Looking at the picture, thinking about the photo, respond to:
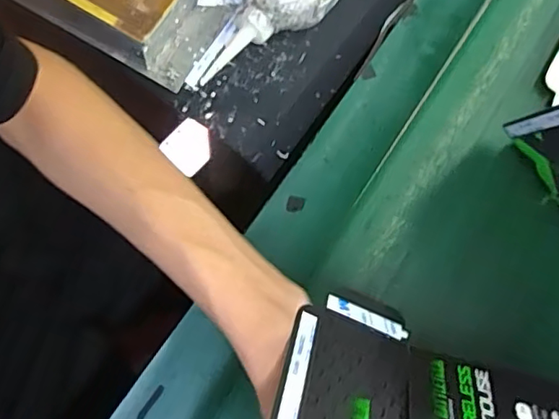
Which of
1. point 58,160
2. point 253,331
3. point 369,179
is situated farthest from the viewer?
point 369,179

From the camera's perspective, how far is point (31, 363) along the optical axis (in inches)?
21.74

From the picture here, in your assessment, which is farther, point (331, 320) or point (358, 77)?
point (358, 77)

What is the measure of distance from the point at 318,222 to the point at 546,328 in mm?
200

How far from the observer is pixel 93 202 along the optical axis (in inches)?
13.77

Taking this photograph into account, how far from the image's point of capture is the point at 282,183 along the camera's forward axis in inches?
16.34

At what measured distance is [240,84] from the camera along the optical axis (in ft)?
1.460

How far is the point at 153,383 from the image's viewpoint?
1.255ft

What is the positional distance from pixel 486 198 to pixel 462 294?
82 millimetres

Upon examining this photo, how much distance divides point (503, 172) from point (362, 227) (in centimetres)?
13.0

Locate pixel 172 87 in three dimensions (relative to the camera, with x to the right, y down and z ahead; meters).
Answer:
(-0.088, -0.101, 0.437)

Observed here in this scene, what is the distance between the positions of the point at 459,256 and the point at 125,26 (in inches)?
12.82

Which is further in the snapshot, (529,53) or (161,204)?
(529,53)

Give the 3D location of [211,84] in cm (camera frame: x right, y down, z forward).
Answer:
(-5.7, -10.5, 44.2)

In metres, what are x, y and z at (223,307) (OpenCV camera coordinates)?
(-0.031, 0.052, 0.312)

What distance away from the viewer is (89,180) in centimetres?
33.6

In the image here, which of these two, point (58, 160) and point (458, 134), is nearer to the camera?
point (58, 160)

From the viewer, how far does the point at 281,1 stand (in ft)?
1.335

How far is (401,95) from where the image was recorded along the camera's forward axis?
1.439ft

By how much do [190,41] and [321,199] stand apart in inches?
6.80

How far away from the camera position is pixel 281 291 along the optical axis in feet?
1.070

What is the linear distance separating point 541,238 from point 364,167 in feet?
0.511

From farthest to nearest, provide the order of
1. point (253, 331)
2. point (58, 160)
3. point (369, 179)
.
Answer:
point (369, 179) → point (58, 160) → point (253, 331)
